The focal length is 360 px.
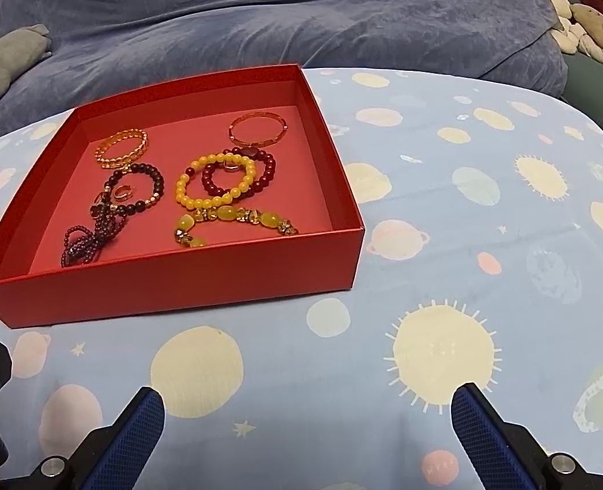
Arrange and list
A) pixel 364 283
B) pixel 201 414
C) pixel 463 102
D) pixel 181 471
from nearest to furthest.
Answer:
pixel 181 471
pixel 201 414
pixel 364 283
pixel 463 102

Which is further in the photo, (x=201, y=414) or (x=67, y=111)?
(x=67, y=111)

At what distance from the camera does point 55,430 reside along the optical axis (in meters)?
0.144

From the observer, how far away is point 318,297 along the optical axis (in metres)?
0.204

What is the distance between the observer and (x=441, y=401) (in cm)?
16.0

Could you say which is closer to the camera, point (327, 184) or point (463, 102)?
point (327, 184)

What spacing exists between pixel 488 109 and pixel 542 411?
14.38 inches

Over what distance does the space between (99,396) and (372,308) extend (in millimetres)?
163

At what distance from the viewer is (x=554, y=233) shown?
0.242 meters

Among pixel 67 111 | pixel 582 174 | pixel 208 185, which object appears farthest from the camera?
pixel 67 111

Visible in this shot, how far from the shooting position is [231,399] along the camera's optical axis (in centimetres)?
16.5

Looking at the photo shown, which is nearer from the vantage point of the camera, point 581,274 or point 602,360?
point 602,360

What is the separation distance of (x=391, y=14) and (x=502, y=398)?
1.002m

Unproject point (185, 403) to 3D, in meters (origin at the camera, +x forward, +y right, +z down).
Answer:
(0.162, -0.060, 0.079)

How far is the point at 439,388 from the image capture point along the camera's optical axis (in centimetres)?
16.5

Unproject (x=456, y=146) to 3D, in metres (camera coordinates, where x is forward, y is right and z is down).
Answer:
(0.313, 0.147, -0.099)

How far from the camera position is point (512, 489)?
6.0cm

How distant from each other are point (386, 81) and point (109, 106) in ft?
1.071

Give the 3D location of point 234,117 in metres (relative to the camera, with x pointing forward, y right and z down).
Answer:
(0.343, -0.067, -0.130)

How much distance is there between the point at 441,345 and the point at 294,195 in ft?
0.476

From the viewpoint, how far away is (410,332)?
0.615 ft

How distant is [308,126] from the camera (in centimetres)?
30.0

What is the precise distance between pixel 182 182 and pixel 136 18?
1139 mm
